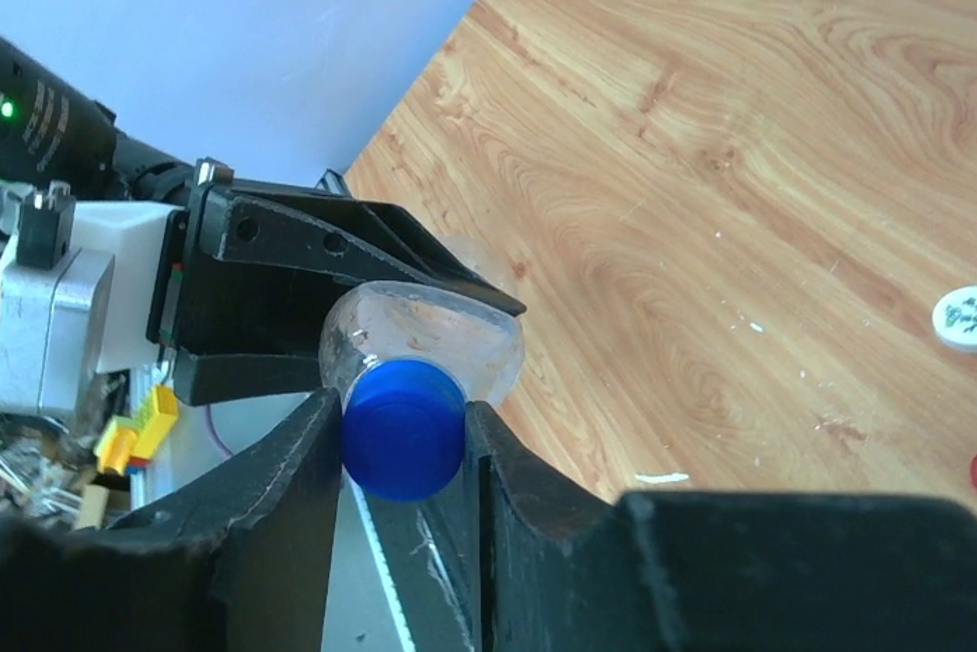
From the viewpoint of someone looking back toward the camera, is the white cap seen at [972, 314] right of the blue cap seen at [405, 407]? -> no
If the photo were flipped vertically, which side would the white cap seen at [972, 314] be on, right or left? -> right
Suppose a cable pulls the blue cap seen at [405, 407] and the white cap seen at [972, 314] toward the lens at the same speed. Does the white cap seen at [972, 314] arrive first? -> no
